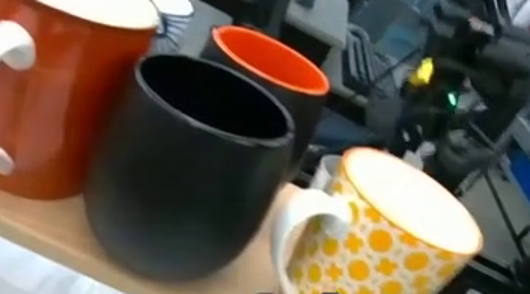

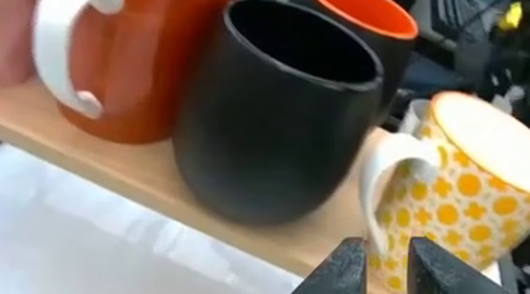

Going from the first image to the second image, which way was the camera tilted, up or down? down
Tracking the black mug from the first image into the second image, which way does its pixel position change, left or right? right
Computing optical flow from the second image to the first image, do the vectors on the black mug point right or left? left
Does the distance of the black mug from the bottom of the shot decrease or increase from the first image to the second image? increase
